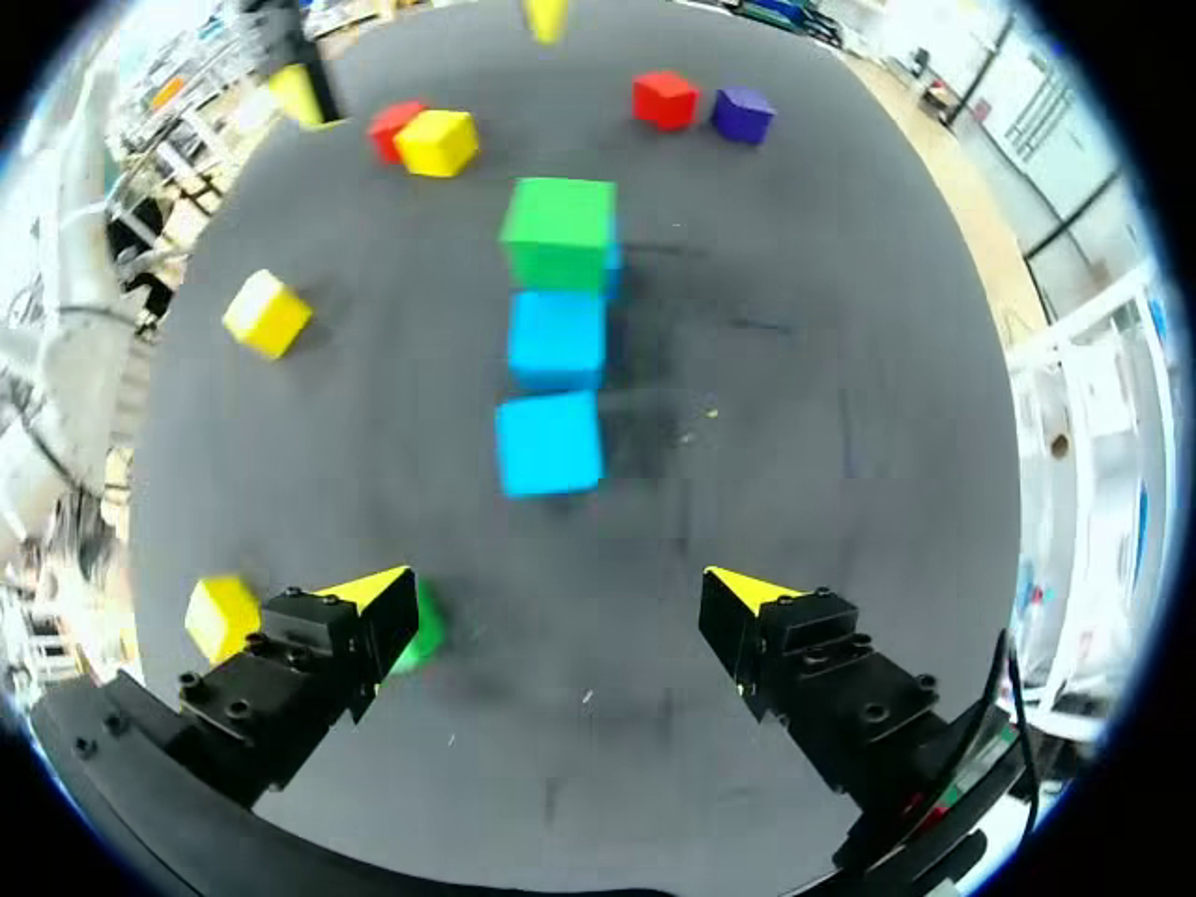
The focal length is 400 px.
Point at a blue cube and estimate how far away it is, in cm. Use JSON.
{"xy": [550, 438], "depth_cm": 12.6}
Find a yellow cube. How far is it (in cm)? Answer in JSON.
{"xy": [268, 316], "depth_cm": 14.3}
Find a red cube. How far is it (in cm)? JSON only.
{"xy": [675, 103], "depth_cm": 17.0}
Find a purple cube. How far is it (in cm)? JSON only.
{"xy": [740, 116], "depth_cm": 17.0}
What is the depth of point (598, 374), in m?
0.138
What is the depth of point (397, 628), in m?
0.085
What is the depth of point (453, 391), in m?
0.160
